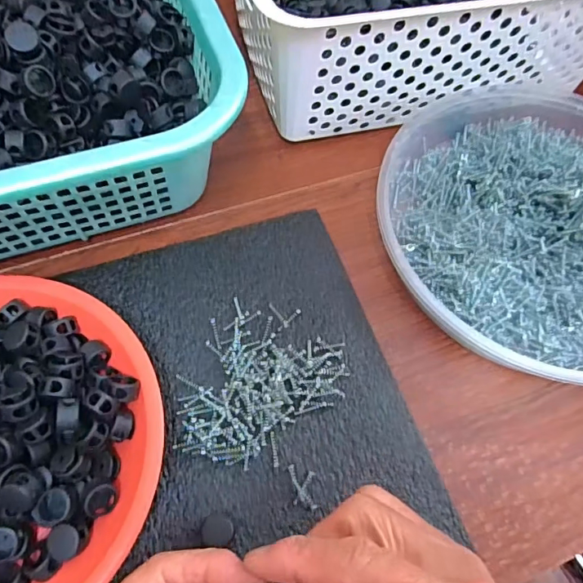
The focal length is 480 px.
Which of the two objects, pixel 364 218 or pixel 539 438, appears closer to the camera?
pixel 539 438

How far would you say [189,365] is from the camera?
0.291 meters

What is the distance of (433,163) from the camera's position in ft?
1.210

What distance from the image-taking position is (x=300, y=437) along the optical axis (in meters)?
0.276

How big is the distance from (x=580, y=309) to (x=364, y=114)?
207 mm

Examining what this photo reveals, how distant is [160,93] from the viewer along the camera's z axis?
0.985 ft

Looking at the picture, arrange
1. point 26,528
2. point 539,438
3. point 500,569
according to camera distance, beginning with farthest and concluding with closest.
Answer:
point 539,438
point 500,569
point 26,528

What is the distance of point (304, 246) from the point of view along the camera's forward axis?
336 millimetres

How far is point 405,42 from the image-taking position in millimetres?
318

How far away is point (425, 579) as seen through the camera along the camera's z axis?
0.532ft

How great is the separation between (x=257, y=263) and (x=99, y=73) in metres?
0.154

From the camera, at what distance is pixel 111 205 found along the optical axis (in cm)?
30.0

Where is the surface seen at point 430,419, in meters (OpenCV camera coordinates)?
(0.087, 0.081, 0.301)

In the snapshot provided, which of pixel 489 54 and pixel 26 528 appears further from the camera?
pixel 489 54

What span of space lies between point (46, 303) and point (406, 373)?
0.747 feet

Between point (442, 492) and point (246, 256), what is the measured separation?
18.9 cm

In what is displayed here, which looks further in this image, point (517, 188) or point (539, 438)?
point (517, 188)

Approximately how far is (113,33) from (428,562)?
33.6 cm

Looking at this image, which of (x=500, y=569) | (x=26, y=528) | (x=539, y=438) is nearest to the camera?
(x=26, y=528)

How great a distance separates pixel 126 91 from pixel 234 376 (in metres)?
0.181

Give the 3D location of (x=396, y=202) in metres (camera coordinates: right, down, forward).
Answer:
(0.078, -0.066, 0.362)

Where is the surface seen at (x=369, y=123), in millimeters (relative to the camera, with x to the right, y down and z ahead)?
(61, -133, 385)

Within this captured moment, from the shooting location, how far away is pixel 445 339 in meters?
0.316
